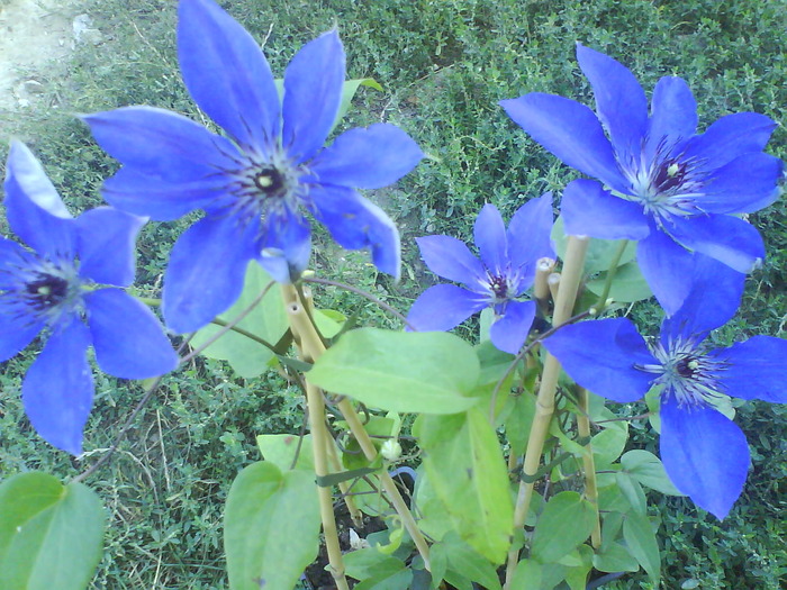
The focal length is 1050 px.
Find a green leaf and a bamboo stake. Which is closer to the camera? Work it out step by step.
Green leaf: pixel (401, 371), depth ≈ 48.1 cm
Bamboo stake: pixel (546, 388), depth ≈ 58.1 cm
Comparison: 48.1 < 58.1
Closer to the camera: green leaf
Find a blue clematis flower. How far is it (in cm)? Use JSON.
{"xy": [656, 172], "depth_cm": 54.7}
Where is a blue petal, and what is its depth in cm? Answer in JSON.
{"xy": [161, 144], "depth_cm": 46.9}
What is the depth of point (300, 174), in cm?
49.2
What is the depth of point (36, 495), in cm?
51.6
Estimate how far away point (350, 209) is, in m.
0.474
